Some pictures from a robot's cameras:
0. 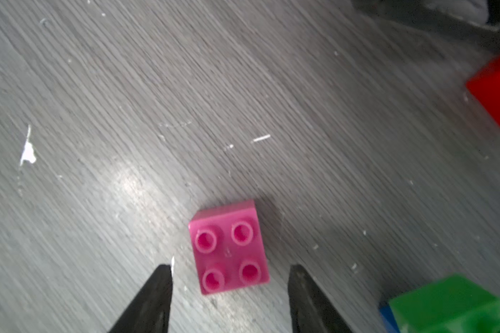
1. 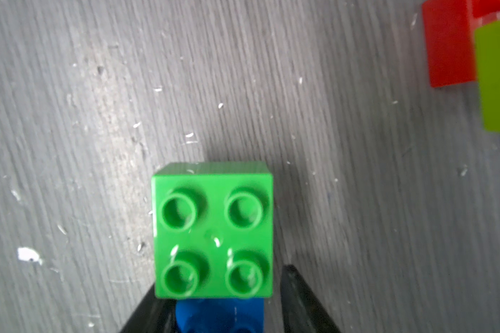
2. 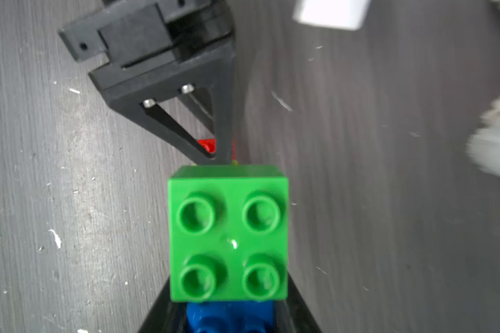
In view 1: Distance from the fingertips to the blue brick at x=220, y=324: 0.8 in.
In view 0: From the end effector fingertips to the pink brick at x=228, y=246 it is 0.5 in.
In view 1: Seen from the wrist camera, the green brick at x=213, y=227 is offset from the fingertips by 0.3 in left.
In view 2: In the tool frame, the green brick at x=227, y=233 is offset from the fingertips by 0.1 in left, 1.4 in up and 0.6 in back.
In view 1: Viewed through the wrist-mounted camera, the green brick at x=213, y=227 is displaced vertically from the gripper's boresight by 1.5 in up.
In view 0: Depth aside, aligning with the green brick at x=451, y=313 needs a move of 3.0 in right and 0.1 in down.
